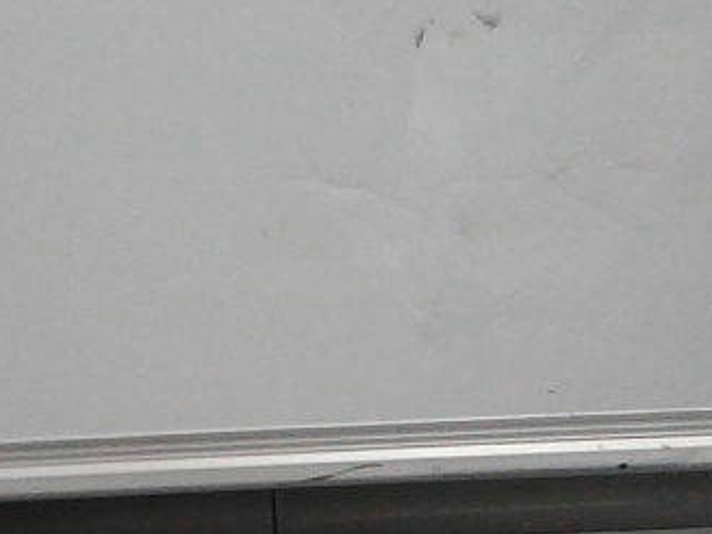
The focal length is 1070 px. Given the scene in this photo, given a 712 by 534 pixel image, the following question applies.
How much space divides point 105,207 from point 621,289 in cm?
14.5

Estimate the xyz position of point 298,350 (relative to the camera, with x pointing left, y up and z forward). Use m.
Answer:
(0.017, -0.024, 0.307)

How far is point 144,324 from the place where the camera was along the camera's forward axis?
301 millimetres

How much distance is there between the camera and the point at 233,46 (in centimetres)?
27.3

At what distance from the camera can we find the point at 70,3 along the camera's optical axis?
26.6cm

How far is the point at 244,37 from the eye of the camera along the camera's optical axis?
0.272m

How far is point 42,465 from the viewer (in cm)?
31.6

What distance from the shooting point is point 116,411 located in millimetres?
312

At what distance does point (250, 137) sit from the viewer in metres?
0.281

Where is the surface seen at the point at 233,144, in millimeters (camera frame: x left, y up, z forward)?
(32, 32, 282)

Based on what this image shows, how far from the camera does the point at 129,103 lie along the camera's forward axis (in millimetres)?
276

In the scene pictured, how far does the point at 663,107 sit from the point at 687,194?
1.01 inches

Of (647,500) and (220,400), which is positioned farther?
(647,500)

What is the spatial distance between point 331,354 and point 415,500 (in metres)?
0.059

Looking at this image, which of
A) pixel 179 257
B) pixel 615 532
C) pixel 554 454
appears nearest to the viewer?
pixel 179 257

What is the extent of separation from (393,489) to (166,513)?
0.072 meters

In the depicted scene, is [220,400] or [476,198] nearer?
[476,198]

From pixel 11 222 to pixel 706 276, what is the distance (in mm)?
192

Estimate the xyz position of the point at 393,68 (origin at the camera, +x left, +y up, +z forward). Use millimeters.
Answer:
(-10, 51, 277)

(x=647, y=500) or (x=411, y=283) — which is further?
(x=647, y=500)

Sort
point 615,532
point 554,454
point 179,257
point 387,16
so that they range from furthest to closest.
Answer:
point 615,532 → point 554,454 → point 179,257 → point 387,16

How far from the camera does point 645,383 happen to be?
0.317m
